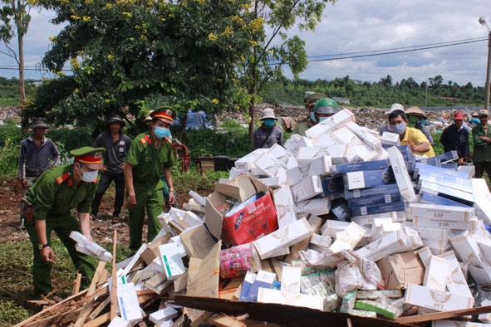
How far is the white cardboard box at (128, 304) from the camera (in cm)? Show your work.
Edges: (121, 283), (133, 325)
True size ≈ 32.0 cm
Size in the image = sqrt((133 - 121)^2 + (325 - 283)^2) = 44 px
Focal length ≈ 440 px
Distance from the camera = focal length * true size / size in the image = 440 * 32.0 / 44 = 320.0 cm
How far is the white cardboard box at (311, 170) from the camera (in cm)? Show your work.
Edges: (286, 178), (331, 163)
True size ≈ 42.2 cm
Size in the image = sqrt((331 - 286)^2 + (178 - 163)^2) = 47 px
Distance from the camera = focal length * true size / size in the image = 440 * 42.2 / 47 = 395.1 cm
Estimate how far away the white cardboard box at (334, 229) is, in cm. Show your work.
Edges: (320, 233), (350, 222)
True size ≈ 25.5 cm
Size in the image = sqrt((350 - 320)^2 + (233 - 222)^2) = 32 px
Distance from the camera = focal length * true size / size in the image = 440 * 25.5 / 32 = 350.6 cm
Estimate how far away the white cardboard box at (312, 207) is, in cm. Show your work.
Edges: (294, 209), (331, 205)
True size ≈ 32.0 cm
Size in the image = sqrt((331 - 294)^2 + (209 - 205)^2) = 37 px
Distance from the camera = focal length * true size / size in the image = 440 * 32.0 / 37 = 380.5 cm
